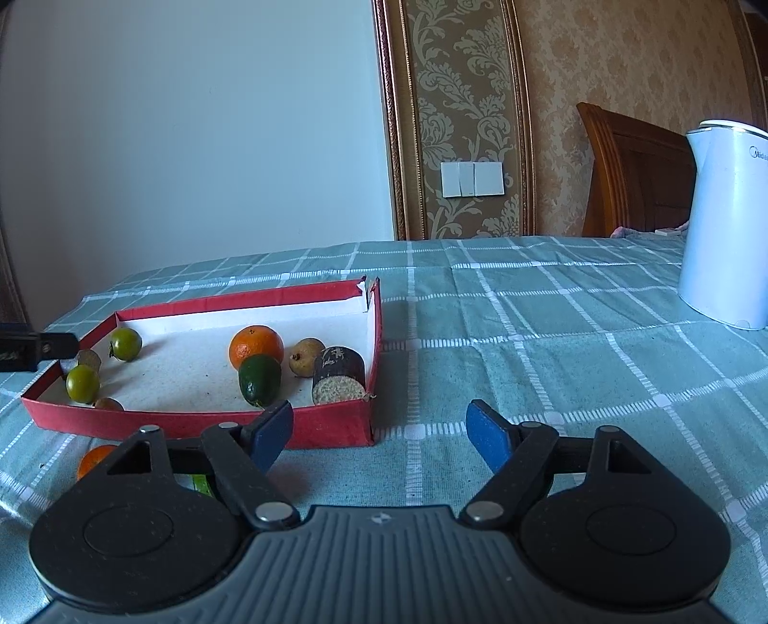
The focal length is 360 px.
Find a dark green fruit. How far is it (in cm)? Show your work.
Location: (259, 378)
Endpoints: (238, 381), (281, 381)
Size in the image = 281 - 238 = 43 px
Real size ≈ 3.0 cm
Distance = focal length * real size / size in the image = 360 * 3.0 / 43 = 25.1 cm
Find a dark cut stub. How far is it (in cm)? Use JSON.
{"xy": [339, 375], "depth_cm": 21.3}
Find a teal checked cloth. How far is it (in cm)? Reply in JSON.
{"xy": [551, 336], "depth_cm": 29.4}
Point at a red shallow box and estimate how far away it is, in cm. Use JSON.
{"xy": [230, 299], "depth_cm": 35.9}
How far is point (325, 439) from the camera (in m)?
0.194
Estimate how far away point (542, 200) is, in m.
0.965
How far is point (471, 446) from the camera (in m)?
0.191
